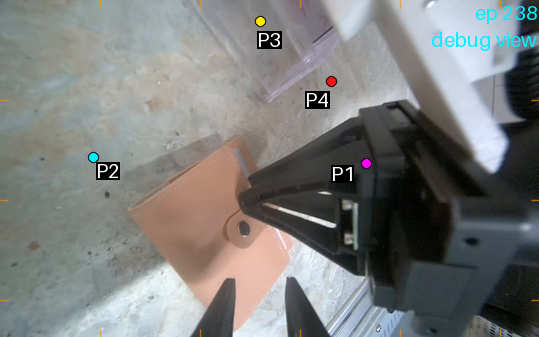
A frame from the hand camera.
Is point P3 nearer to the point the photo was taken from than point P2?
no

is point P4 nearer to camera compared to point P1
no

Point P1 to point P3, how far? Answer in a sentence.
From point P1 to point P3 it is 13.5 cm.

